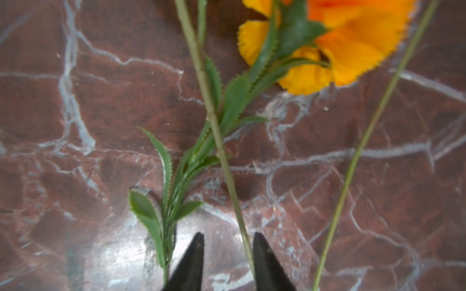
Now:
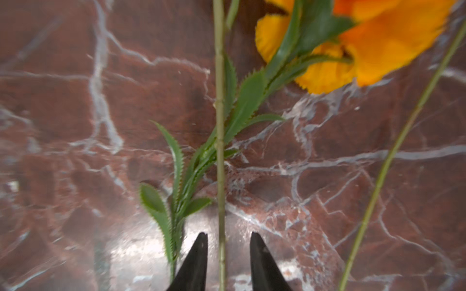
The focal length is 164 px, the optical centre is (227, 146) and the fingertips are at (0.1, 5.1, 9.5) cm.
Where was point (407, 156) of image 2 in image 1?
[374, 153]
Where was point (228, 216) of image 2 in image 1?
[205, 215]
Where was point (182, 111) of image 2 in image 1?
[156, 111]
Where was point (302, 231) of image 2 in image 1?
[278, 228]
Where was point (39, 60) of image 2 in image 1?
[4, 58]
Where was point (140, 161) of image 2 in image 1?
[113, 162]
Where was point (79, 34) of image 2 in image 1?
[47, 33]
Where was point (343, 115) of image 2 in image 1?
[313, 115]
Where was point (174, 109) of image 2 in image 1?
[148, 109]
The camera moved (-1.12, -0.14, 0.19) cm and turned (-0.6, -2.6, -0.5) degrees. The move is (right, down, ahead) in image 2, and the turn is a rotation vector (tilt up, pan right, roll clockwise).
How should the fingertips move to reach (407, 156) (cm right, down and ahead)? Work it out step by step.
In image 1: (374, 153)
Lens distortion: small
With the camera's turn undone = (374, 153) rotated by (0.6, 2.6, 0.5) degrees = (388, 153)
Shift in x = 388 - 407 = -19 px
Pixels from centre = 388 - 227 = 161 px
Depth = (focal length * move right - pixels from centre * move ahead) / shift = (164 * (-1.12) - 161 * 0.19) / (-19) = (-183.68 - 30.59) / (-19) = -214.27 / (-19) = 11.3 cm
Right of the camera = (x - centre x) * depth / focal length = (407 - 227) * 11.3 / 164 = 12.4 cm
Down from the camera = (y - centre y) * depth / focal length = (156 - 146) * 11.3 / 164 = 0.7 cm
From the fingertips = (right, down, depth) - fingertips = (12.4, 0.7, 11.3) - (0.1, 5.1, 9.5) = (12.3, -4.4, 1.8) cm
Between the fingers? no
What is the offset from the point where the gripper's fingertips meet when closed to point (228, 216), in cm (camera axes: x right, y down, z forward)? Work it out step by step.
In image 1: (205, 215)
Lens distortion: small
With the camera's turn undone = (205, 215) rotated by (0.6, 2.6, 0.5) degrees = (212, 212)
Shift in x = 212 - 228 = -16 px
Pixels from centre = 212 - 227 = -15 px
Depth = (focal length * move right - pixels from centre * move ahead) / shift = (164 * (-1.12) - (-15) * 0.19) / (-16) = (-183.68 - (-2.85)) / (-16) = -180.83 / (-16) = 11.3 cm
Right of the camera ≈ 0.1 cm
Down from the camera ≈ 4.5 cm
From the fingertips = (right, down, depth) - fingertips = (0.1, 4.5, 11.3) - (0.1, 5.1, 9.5) = (0.0, -0.6, 1.8) cm
Between the fingers? no
